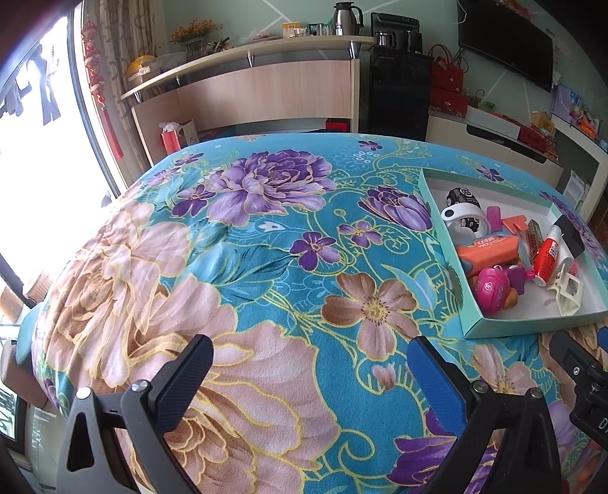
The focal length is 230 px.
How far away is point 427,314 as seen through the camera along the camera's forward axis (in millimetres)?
166

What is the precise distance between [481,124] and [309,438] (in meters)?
1.699

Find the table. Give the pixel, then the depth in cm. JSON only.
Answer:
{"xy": [266, 247], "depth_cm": 22.3}

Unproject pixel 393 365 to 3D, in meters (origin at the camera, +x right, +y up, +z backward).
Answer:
(0.058, -0.066, -0.142)

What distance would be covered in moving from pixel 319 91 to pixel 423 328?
58.20 inches

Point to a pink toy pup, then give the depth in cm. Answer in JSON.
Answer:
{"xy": [492, 285], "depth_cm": 13.7}

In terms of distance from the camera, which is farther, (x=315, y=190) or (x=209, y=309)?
(x=315, y=190)

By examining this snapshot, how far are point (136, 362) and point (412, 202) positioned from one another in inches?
13.72

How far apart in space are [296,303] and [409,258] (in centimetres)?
11.3

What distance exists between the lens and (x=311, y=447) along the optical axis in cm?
11.2

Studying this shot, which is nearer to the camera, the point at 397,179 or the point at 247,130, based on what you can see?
the point at 397,179

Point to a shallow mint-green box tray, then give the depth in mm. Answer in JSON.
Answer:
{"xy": [494, 323], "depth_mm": 126}

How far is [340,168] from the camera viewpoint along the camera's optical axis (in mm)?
325

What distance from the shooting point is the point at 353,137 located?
0.402 metres

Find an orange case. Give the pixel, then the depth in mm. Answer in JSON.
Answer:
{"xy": [488, 247], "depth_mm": 159}

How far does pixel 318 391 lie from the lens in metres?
0.136

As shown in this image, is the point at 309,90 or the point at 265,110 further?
the point at 265,110

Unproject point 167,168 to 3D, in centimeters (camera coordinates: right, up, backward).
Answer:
(-29.7, 21.0, -39.3)

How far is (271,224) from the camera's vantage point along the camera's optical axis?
0.247 meters

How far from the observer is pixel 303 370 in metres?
0.145

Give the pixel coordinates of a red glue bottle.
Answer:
[545,257]

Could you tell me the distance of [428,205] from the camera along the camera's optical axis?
24.4 centimetres
